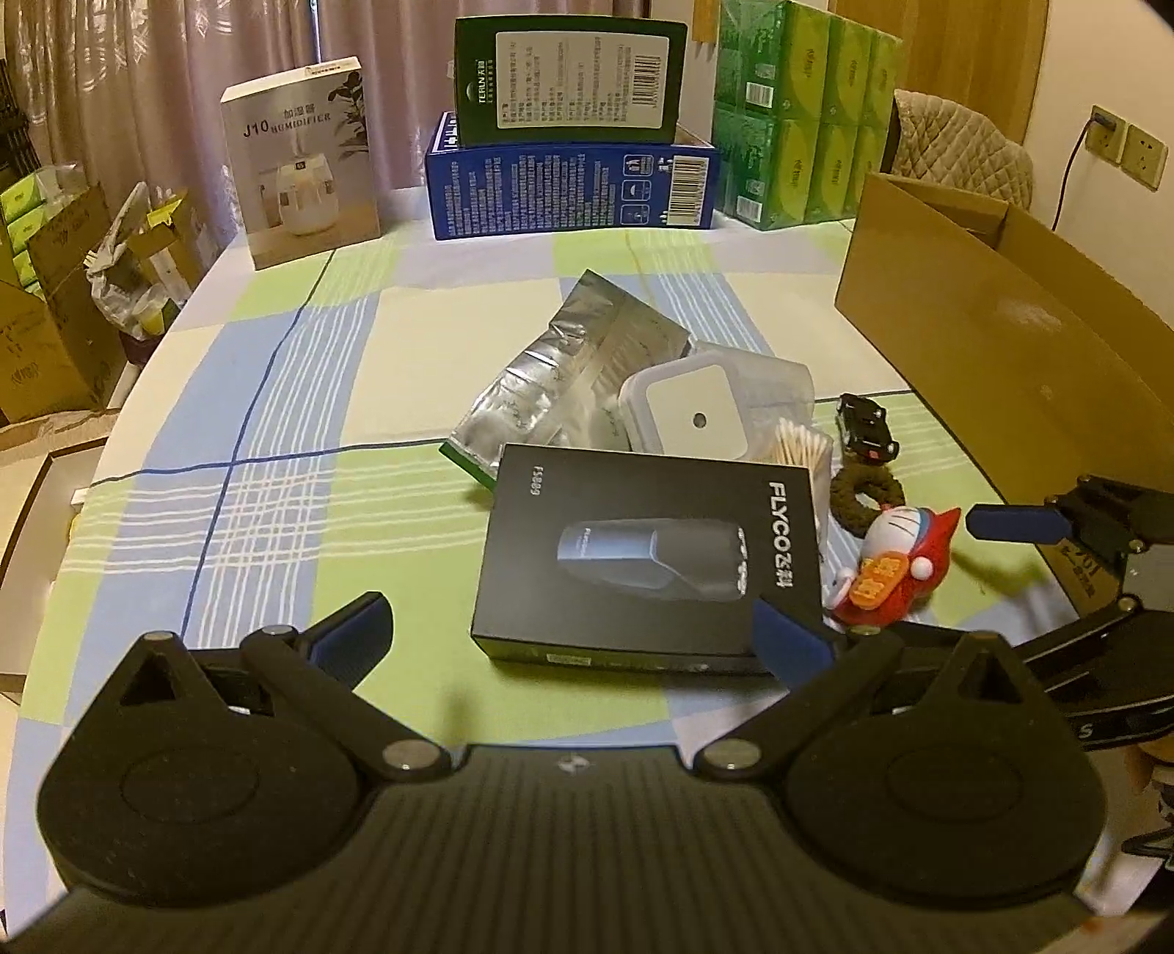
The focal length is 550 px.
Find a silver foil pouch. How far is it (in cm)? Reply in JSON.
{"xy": [556, 395], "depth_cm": 26.6}
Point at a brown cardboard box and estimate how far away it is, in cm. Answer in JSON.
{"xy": [1033, 356], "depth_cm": 23.1}
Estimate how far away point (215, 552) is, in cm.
24.3
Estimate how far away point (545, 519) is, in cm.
20.0
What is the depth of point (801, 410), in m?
0.31
